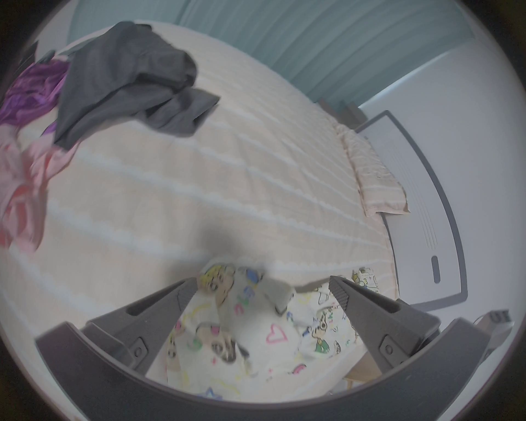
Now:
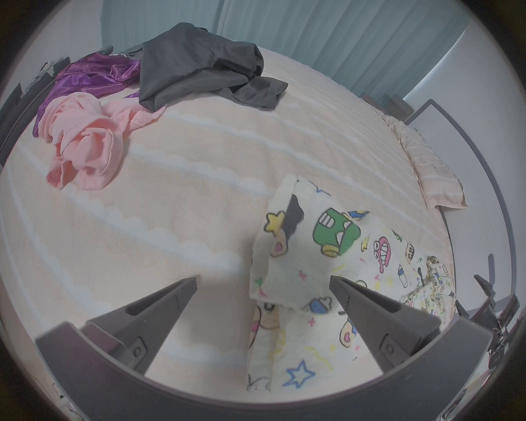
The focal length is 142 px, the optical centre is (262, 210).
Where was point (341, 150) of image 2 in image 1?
[266, 178]
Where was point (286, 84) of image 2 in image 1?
[217, 97]
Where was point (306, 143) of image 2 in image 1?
[221, 178]
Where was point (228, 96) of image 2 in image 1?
[144, 121]
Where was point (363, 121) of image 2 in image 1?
[308, 132]
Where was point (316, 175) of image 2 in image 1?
[224, 219]
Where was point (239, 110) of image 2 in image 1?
[150, 141]
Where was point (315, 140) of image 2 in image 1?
[234, 171]
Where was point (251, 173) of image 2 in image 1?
[150, 230]
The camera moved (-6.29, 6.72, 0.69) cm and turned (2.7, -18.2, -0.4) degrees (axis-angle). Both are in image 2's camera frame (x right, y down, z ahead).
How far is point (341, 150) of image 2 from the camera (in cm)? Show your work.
Same point in image 1: (266, 178)
Lens distortion: too large to triangulate
Depth ≈ 23.6 cm
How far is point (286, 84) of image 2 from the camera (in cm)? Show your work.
Same point in image 1: (217, 97)
Lens distortion: too large to triangulate
Depth ≈ 24.8 cm
